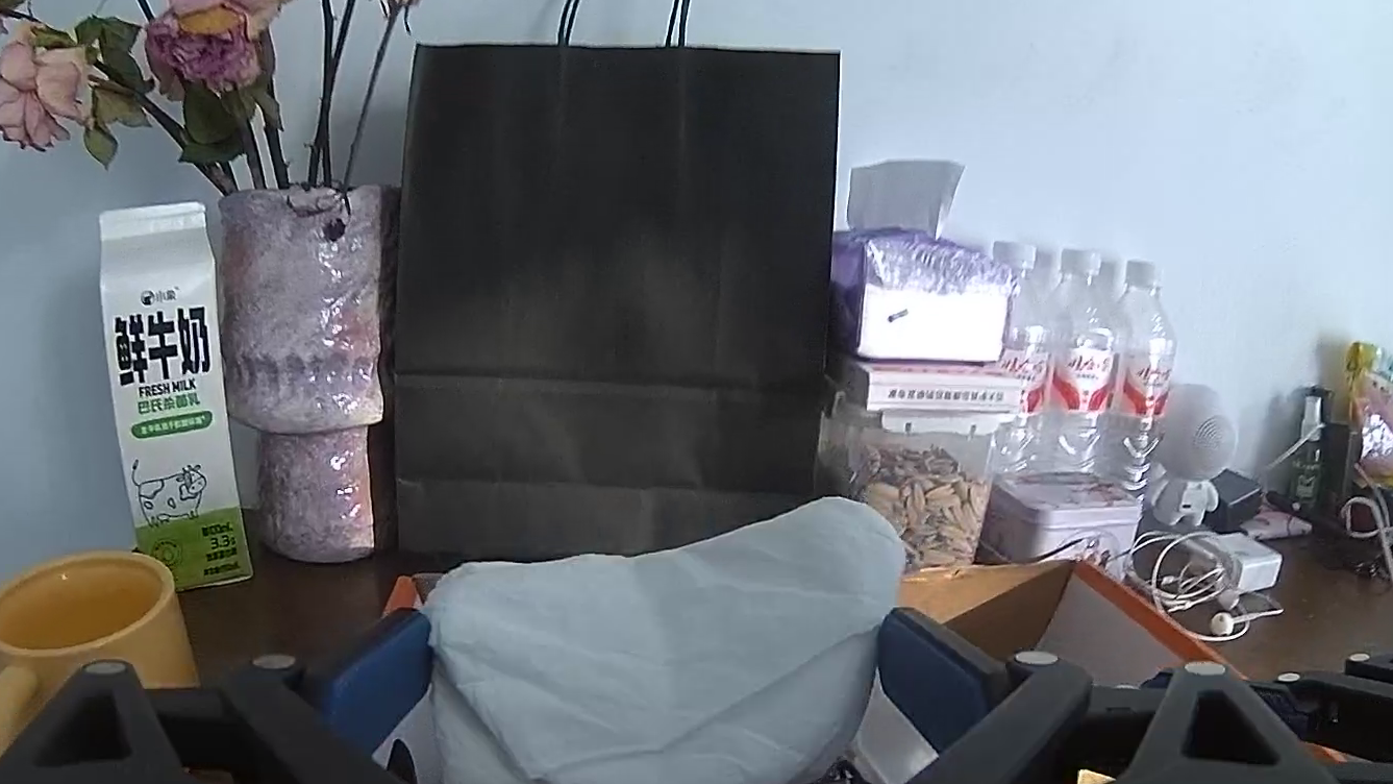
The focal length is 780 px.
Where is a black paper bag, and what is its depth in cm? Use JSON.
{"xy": [614, 259], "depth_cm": 43.7}
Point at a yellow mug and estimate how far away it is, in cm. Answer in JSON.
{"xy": [70, 612], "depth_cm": 27.2}
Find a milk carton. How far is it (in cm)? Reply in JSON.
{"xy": [156, 254], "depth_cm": 37.2}
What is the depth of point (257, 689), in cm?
8.4
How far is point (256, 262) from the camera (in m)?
0.41
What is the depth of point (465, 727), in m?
0.13
